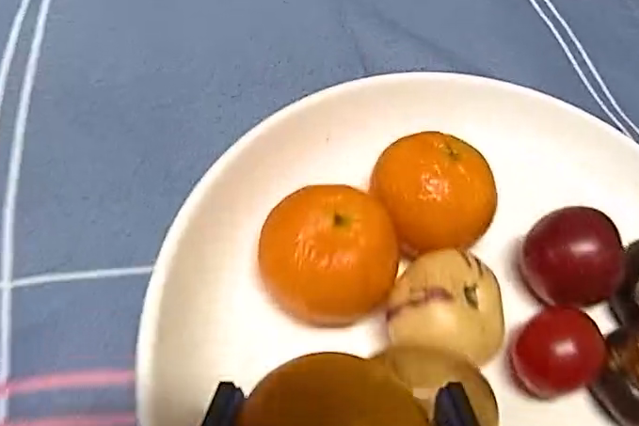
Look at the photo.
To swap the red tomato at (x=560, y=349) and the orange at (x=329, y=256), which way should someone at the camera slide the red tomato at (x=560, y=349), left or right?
left
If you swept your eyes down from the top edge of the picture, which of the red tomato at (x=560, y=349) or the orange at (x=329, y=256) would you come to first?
the orange
